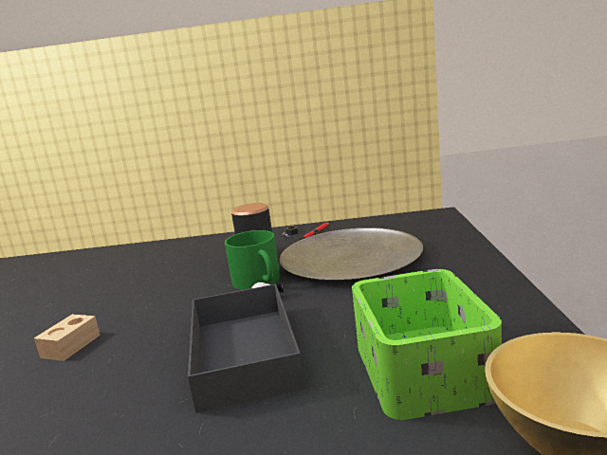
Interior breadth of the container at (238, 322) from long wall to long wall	12.1 centimetres
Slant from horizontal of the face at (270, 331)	0 degrees
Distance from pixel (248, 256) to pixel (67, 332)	29.9 centimetres
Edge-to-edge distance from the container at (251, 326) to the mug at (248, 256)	7.1 centimetres
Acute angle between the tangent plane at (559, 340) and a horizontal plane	78 degrees
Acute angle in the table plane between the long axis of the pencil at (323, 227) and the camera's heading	35 degrees
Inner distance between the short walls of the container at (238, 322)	20.5 centimetres
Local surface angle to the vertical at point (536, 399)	38 degrees
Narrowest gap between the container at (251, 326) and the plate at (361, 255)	8.9 centimetres
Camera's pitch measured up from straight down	73 degrees
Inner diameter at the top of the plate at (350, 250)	25.9 centimetres
